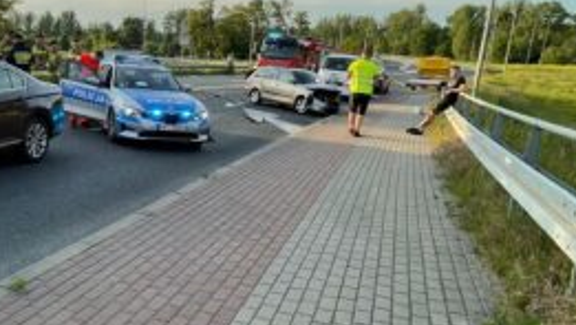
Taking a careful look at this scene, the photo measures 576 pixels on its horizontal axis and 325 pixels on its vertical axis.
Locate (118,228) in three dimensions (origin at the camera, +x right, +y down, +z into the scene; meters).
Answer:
(-1.68, 0.66, 5.52)

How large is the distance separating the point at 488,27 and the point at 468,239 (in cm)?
2097

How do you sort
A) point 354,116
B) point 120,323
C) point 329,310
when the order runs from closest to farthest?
point 120,323
point 329,310
point 354,116

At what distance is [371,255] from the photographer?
5796mm

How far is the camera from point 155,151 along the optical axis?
10.4 m

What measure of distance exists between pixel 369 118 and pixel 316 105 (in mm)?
1780

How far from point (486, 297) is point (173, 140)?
21.8 feet

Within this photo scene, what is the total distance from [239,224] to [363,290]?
188 centimetres

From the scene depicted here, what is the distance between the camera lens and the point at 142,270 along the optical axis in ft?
14.9

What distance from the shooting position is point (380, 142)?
14.5 metres

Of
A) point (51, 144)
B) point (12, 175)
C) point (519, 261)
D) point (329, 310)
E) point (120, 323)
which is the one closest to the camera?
point (120, 323)

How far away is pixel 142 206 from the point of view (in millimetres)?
6630

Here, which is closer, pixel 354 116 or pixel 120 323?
pixel 120 323

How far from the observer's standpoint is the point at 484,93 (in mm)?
25966

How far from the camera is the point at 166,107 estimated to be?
1037 cm

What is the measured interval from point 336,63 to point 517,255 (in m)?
20.6

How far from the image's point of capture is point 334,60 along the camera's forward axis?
25542mm

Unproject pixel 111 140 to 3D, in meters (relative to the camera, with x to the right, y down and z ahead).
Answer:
(-3.40, -0.43, 10.76)

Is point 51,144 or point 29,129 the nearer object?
point 29,129

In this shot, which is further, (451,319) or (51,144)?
(51,144)

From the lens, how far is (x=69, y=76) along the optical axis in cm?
1206

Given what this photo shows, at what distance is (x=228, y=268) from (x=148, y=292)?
3.04ft

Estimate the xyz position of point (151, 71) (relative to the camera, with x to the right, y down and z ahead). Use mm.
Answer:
(-2819, -1865, 11631)
